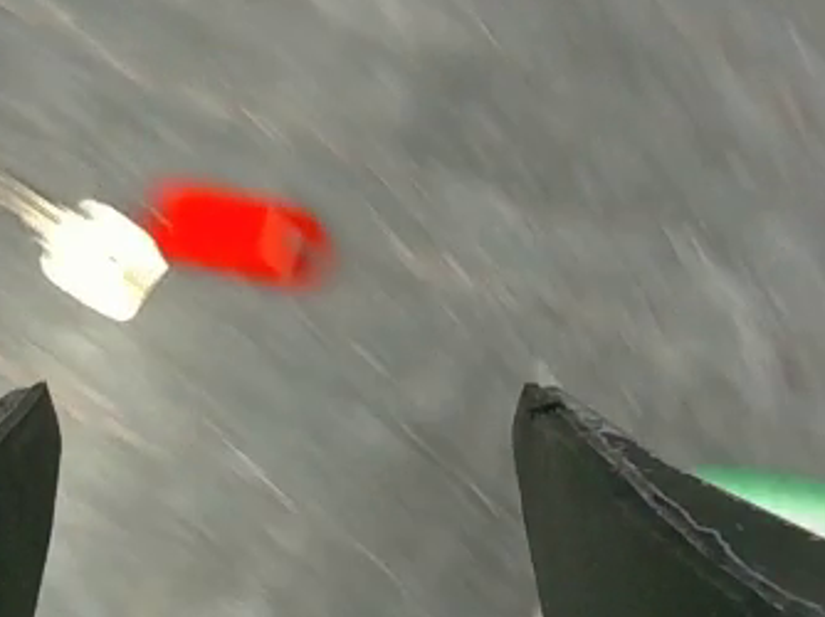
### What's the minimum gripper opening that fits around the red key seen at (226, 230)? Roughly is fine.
0.02 m.

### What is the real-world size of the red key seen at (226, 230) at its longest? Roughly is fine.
0.05 m.

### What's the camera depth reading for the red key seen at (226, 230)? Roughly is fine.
0.27 m.

